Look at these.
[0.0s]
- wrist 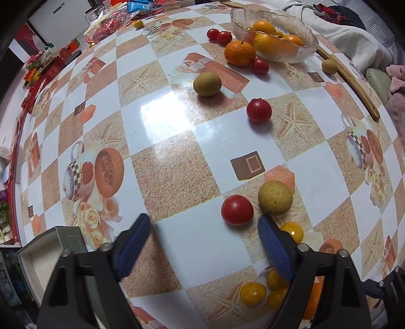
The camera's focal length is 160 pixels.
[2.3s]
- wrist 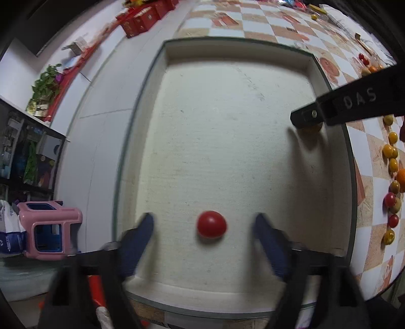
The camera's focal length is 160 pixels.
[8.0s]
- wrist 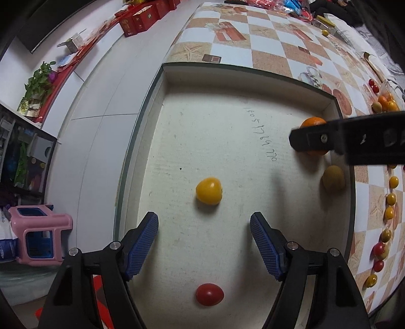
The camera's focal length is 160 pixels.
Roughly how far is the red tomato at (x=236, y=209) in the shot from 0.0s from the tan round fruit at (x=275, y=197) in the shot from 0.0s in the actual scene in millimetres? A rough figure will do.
Around 29 millimeters.
